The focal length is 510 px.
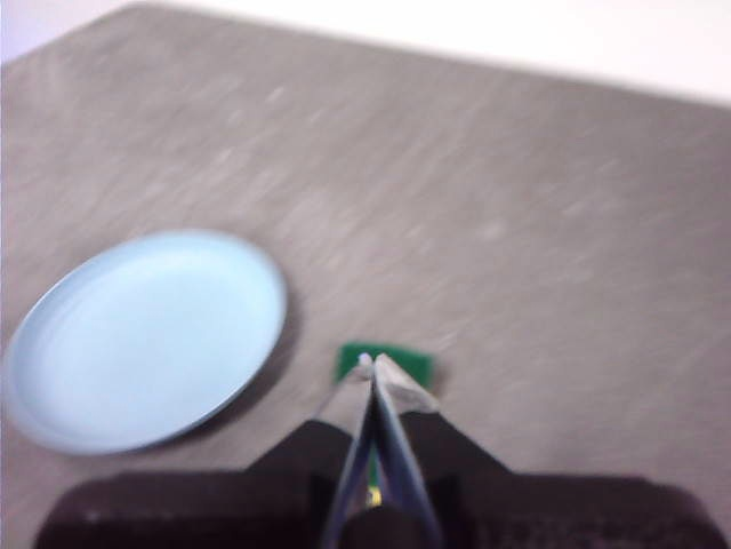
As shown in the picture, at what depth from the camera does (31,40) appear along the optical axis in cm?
81.7

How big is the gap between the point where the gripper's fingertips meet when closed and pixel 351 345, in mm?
232

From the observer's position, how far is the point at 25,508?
0.326 metres

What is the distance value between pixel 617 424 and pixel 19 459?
406 mm

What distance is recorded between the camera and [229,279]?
17.63 inches

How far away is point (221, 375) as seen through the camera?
0.384 m

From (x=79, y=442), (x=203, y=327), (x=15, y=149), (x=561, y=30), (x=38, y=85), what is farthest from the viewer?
(x=38, y=85)

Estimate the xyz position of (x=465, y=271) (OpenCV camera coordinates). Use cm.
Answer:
(8.0, -0.1, 45.6)

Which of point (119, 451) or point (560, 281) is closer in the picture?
point (119, 451)

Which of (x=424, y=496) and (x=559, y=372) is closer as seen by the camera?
(x=424, y=496)

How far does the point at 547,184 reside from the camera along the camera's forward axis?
0.539 meters

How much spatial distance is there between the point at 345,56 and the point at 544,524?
0.789 meters

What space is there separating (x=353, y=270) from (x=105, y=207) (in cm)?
27.5

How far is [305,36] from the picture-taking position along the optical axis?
2.668 feet

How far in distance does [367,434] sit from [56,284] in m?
0.411

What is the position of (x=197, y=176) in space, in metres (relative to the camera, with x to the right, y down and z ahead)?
(-0.195, -0.106, 0.568)

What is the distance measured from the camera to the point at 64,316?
1.381 ft

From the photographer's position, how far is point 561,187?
535 millimetres

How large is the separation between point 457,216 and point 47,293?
0.366 metres

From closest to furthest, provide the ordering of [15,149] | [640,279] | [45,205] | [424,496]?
[424,496]
[640,279]
[45,205]
[15,149]

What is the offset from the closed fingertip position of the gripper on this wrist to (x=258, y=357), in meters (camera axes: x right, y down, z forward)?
(-0.085, 0.036, 0.246)

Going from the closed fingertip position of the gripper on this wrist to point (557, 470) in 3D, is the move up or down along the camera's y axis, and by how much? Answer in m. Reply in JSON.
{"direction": "down", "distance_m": 0.101}

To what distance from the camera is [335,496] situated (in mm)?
76

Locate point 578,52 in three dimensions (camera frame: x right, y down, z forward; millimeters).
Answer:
(266, -288, 676)

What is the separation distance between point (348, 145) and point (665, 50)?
0.404 metres

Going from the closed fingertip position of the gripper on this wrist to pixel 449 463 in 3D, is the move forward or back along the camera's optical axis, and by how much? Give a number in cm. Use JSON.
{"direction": "back", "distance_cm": 5.2}
